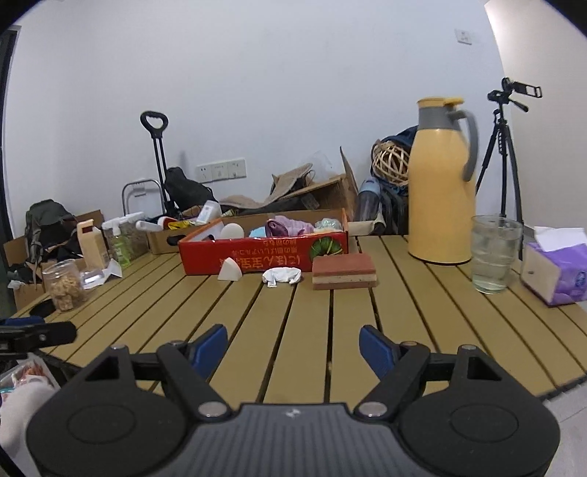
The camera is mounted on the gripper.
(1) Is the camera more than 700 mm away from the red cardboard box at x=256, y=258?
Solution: no
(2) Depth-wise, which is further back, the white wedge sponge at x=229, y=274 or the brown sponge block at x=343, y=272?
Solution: the white wedge sponge
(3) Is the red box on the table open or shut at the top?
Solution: The red box is open at the top.
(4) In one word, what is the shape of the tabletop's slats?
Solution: Rectangular
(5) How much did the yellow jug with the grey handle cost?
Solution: I can't tell from the photo.
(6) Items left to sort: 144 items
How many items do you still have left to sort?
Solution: 144 items
